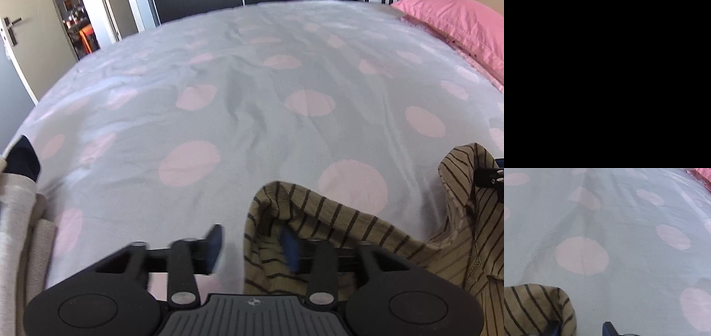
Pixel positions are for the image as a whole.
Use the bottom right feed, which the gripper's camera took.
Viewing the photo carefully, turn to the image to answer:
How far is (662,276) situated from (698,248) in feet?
0.435

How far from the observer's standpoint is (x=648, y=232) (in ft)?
1.123

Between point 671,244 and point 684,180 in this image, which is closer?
point 671,244

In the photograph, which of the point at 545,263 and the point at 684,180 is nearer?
the point at 545,263

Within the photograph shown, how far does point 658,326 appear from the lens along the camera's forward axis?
0.211m

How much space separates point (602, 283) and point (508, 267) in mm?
116

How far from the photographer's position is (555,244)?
0.860ft

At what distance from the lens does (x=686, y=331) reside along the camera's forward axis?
21.5cm

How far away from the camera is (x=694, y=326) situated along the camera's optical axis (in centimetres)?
22.4

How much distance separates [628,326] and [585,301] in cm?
5.4

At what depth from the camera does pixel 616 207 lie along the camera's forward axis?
37.6 cm

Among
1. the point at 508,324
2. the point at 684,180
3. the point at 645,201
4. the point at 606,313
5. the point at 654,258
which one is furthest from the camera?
the point at 684,180

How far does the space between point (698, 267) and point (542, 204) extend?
0.286 metres

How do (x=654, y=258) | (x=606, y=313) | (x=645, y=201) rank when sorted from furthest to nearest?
(x=645, y=201), (x=654, y=258), (x=606, y=313)

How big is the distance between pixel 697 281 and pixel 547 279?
221 millimetres

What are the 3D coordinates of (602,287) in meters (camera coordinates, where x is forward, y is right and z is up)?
(0.231, -0.005, -0.042)

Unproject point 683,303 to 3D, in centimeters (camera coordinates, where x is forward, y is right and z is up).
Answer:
(24.6, 10.3, -6.6)

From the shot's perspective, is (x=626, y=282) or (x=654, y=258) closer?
(x=626, y=282)

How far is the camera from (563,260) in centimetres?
24.6

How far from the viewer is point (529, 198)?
33.4 cm

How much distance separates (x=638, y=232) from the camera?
1.086 feet

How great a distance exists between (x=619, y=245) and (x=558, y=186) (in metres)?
0.196

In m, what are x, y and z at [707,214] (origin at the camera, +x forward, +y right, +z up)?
(0.500, 0.282, 0.110)
